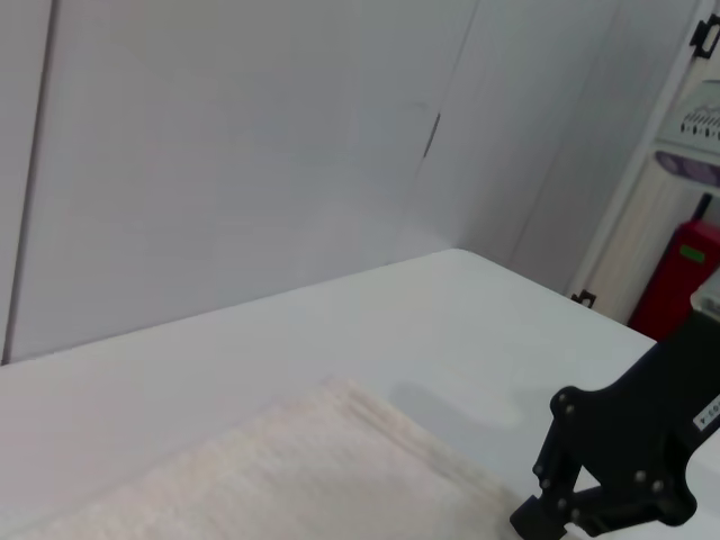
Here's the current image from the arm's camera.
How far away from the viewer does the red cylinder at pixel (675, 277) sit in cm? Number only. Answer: 218.1
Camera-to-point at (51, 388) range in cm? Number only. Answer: 36.9
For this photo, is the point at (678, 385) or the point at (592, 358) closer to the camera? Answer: point at (678, 385)
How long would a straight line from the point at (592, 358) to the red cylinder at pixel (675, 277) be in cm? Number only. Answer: 174.9
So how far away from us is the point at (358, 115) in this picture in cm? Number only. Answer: 52.9
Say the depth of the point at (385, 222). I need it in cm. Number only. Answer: 64.7
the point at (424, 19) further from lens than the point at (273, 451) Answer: Yes.
